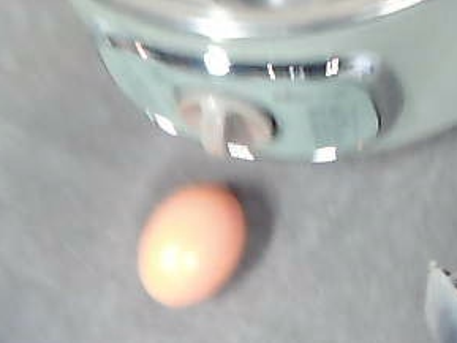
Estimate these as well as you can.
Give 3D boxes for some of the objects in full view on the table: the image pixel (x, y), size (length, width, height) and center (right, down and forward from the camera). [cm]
brown egg: [190, 247], [5.6, 4.1, 3.5], [-1.4, 3.5, 32.7] cm

